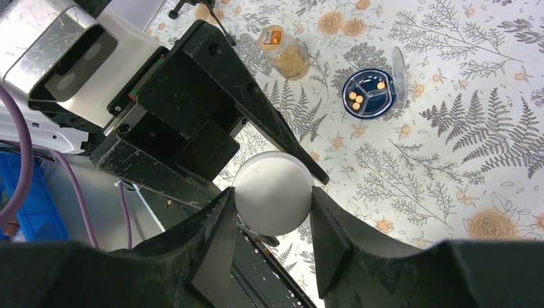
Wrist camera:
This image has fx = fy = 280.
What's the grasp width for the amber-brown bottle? 5.0cm
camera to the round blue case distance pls 39.4cm
